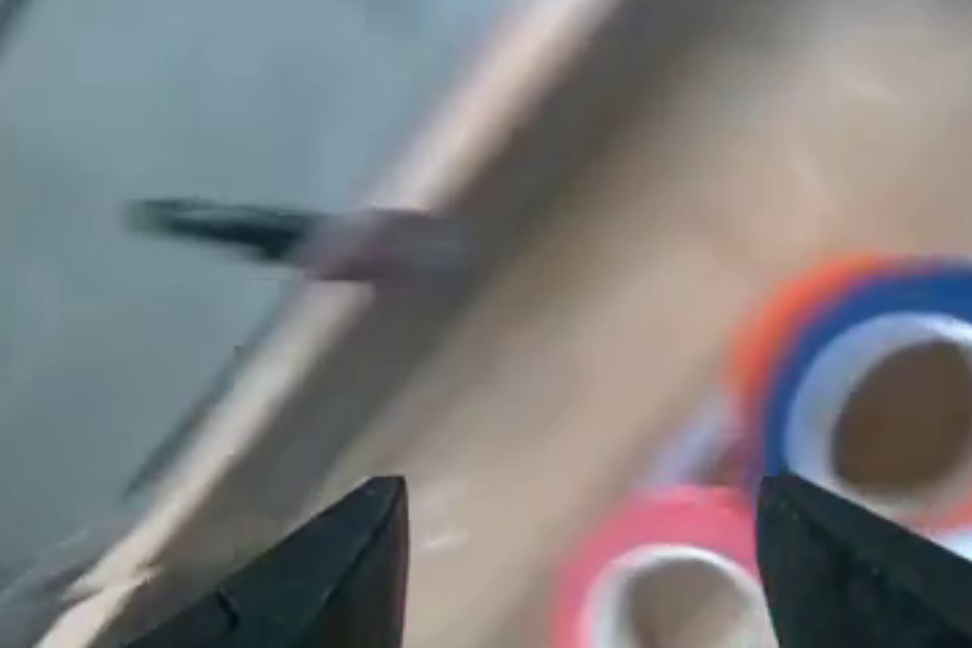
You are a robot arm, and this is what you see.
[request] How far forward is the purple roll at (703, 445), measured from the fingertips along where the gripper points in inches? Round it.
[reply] 4 inches
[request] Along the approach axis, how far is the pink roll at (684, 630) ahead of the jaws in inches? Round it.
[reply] 3 inches
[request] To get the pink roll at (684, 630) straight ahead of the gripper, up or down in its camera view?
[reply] down
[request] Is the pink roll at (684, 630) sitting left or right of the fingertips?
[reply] right
